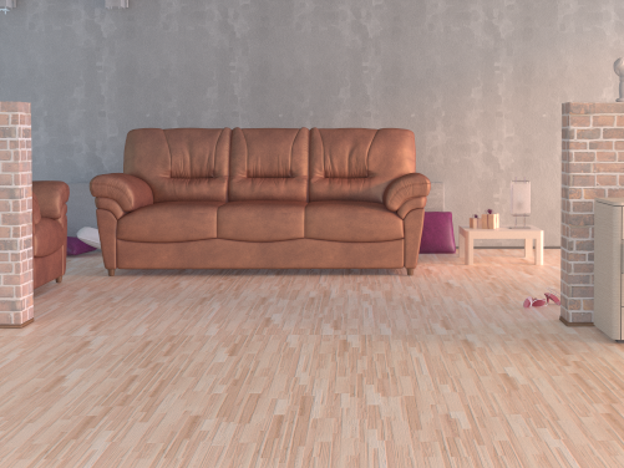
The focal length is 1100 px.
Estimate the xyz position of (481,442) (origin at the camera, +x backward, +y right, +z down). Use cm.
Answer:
(-323, 49, 61)

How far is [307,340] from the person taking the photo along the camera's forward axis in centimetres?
488

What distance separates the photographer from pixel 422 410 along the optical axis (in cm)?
362

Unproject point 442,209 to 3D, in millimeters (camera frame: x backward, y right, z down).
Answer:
(-8617, 1026, -190)

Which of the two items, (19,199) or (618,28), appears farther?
(618,28)

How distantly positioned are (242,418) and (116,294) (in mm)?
2980

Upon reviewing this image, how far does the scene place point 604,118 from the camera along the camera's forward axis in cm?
508

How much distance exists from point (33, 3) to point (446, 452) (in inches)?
263

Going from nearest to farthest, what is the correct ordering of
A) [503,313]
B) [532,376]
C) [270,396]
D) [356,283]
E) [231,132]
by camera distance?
[270,396], [532,376], [503,313], [356,283], [231,132]

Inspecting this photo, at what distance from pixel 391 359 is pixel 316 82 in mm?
4624

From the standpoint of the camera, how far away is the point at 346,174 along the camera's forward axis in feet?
25.5

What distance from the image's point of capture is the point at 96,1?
28.7 ft

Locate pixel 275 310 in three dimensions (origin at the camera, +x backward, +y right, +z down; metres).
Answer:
(-5.73, -0.18, 0.39)

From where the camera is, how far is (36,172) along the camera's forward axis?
8.90m

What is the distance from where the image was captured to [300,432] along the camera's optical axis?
3.37 metres

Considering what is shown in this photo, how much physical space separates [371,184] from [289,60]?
5.25 feet

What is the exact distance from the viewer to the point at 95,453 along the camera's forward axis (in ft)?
10.4

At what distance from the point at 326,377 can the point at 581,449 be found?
1218 mm

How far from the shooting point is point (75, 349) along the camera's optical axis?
15.6 ft

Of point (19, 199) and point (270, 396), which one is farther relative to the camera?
point (19, 199)

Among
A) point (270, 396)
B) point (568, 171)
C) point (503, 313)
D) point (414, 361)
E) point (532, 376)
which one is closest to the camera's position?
point (270, 396)

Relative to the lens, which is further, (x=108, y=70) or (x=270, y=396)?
(x=108, y=70)

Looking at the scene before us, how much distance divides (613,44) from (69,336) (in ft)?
17.6
